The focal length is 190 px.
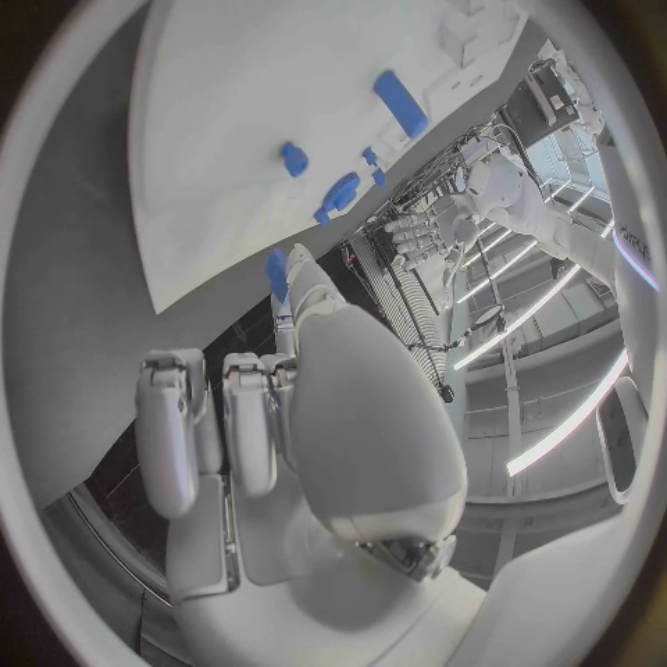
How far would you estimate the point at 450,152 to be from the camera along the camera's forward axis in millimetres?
492

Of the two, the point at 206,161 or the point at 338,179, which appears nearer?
the point at 206,161

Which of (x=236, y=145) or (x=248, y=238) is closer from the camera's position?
(x=236, y=145)

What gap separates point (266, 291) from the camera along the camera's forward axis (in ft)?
1.58

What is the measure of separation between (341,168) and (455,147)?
0.67 m

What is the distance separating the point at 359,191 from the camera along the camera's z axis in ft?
1.02

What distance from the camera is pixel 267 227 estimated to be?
7.54 inches

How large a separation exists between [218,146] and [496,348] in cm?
409.1

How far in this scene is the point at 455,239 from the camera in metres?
0.30

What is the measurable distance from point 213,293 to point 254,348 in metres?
0.59

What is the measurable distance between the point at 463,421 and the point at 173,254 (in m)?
3.51

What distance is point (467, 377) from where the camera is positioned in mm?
2970

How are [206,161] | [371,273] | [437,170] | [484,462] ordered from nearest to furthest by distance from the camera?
[206,161], [437,170], [371,273], [484,462]

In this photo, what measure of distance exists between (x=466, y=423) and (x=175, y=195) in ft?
12.14

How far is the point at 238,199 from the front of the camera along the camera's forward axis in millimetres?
118

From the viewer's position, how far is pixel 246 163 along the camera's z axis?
8.3 cm

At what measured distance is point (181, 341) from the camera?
0.832 feet

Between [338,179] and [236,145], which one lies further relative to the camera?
[338,179]

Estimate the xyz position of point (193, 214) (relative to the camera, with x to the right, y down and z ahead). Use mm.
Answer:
(-84, -60, 91)

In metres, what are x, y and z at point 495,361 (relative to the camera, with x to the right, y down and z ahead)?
(3.084, 0.420, 2.623)

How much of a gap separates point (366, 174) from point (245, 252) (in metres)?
0.21

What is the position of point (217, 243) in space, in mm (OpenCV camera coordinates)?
(-97, -64, 142)

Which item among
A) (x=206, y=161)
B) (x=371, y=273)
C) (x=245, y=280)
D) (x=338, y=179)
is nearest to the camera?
(x=206, y=161)
